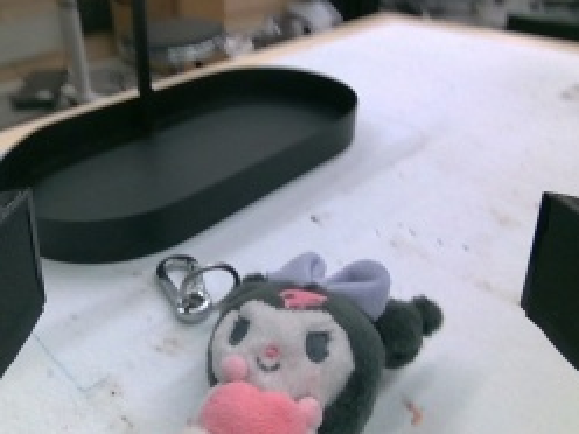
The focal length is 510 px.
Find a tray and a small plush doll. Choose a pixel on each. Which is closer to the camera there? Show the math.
Tray: pixel (136, 173), depth: about 37.1 cm
Small plush doll: pixel (311, 330), depth: about 17.2 cm
Compare the depths: 17.2 < 37.1
Closer: small plush doll
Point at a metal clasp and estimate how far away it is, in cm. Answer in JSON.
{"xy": [192, 299], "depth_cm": 25.5}
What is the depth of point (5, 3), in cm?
239.3
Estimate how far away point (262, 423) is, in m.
0.141
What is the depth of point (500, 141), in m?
0.406
